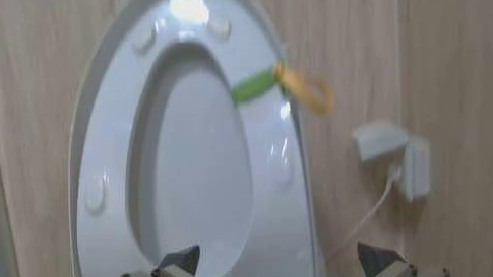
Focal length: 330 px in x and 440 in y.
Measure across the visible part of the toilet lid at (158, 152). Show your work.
Real size ≈ 36.7 cm
Edge pixels: (70, 164), (298, 134)
Apparent size = √((298 - 70)² + (164 - 134)²) = 230 px
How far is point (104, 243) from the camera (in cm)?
51.6
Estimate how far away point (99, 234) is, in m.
0.52
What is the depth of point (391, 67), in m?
0.86
